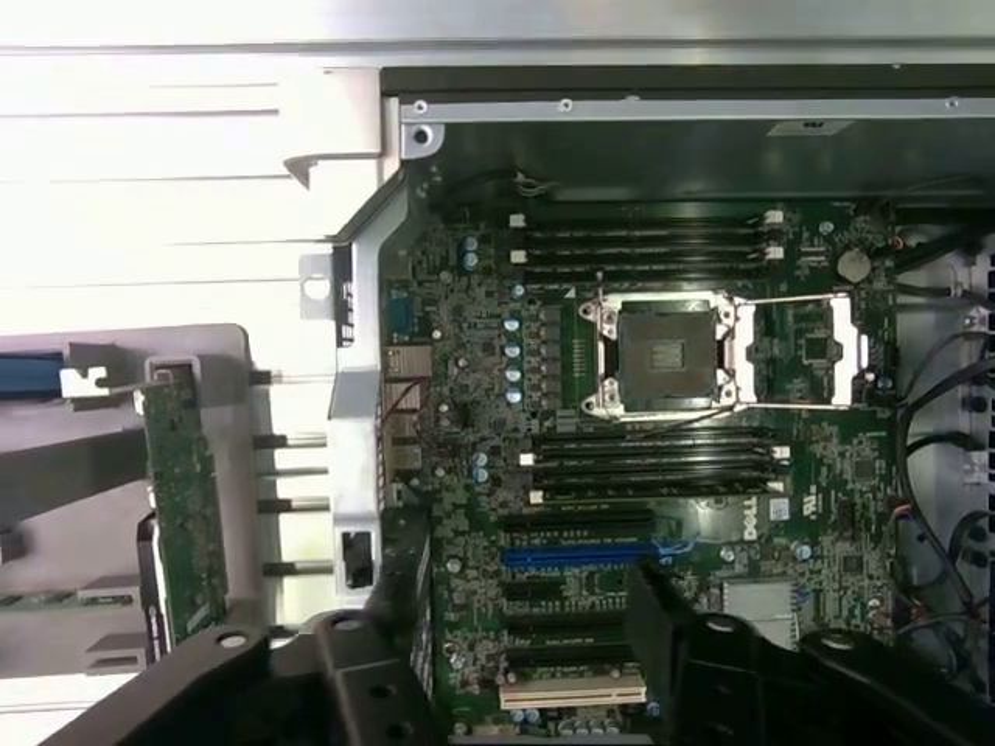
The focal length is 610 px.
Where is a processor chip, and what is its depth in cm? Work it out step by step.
Pixel: (669, 356)
Endpoints: (619, 359), (715, 359)
Apparent size = 715 - 619 = 96 px
Real size ≈ 5.7 cm
Depth = focal length * real size / apparent size = 610 * 5.7 / 96 = 36.2 cm
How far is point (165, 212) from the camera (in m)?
0.369
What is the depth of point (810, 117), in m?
0.212
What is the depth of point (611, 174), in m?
0.304
